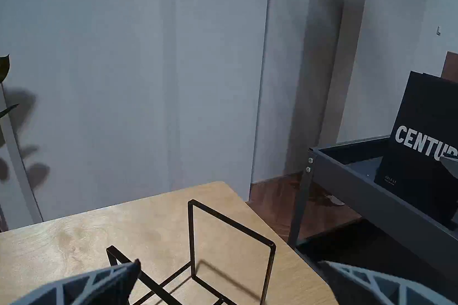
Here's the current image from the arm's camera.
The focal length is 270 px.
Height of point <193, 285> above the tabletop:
0 millimeters.
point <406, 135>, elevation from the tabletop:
192 millimeters.
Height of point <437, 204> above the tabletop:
111 millimeters.
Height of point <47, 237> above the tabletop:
0 millimeters.
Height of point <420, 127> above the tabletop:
214 millimeters.
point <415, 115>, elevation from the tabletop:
227 millimeters.
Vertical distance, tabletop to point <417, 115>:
229 millimeters.
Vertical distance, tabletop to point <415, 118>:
223 millimeters.
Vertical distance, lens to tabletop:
323 millimeters.
